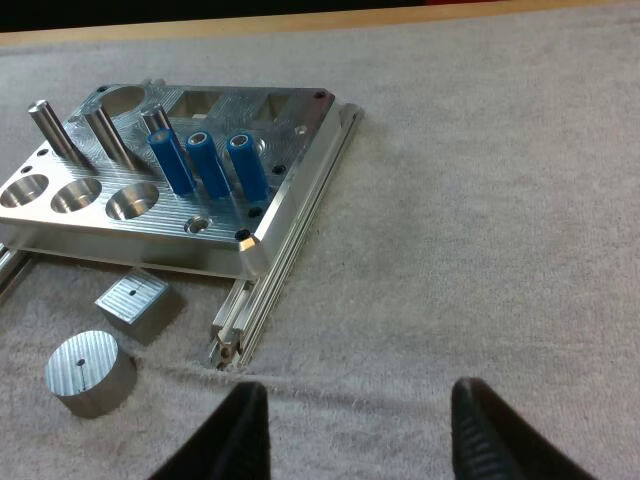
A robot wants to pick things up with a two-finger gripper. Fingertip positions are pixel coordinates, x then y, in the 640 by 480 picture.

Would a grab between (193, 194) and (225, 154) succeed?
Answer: Yes

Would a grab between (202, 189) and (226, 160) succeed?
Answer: Yes

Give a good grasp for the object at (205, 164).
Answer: [[194, 193], [225, 155]]

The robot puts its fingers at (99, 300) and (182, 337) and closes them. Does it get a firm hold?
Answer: Yes

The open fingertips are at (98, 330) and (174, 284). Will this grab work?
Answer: No

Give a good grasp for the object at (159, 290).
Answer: [[92, 308], [172, 346]]

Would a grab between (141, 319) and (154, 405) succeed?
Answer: No

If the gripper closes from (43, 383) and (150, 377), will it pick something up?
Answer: Yes

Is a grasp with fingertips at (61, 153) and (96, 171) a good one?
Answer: No

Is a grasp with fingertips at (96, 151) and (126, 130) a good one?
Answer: Yes

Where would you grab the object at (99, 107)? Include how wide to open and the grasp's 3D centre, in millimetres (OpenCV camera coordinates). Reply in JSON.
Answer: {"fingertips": [[82, 154], [137, 126]], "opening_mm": 48, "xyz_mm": [-174, -88, 491]}

